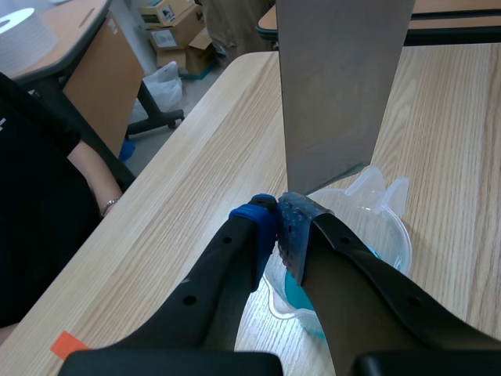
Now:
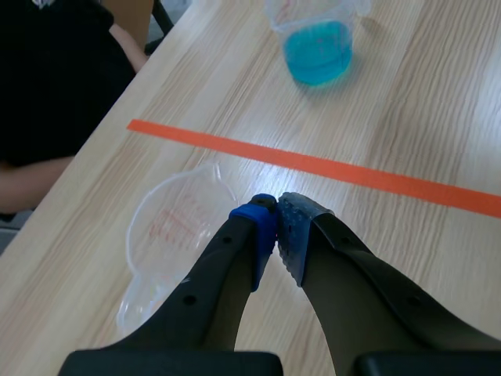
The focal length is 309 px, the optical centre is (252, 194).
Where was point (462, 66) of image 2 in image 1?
out of view
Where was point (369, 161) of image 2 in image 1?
out of view
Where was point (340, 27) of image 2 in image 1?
hidden
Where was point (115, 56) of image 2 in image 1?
[72, 187]
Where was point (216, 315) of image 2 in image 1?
on the gripper
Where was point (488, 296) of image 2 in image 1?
out of view
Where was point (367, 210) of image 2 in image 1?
out of view
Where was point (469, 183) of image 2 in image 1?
out of view
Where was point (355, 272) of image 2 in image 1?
on the gripper
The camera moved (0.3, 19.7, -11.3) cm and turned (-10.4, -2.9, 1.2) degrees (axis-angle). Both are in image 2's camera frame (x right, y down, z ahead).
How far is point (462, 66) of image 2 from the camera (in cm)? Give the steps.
In image 1: out of view, so can't triangulate
Depth ≈ 31.2 cm
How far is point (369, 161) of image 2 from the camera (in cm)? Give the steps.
In image 1: out of view, so can't triangulate
Depth ≈ 29.5 cm
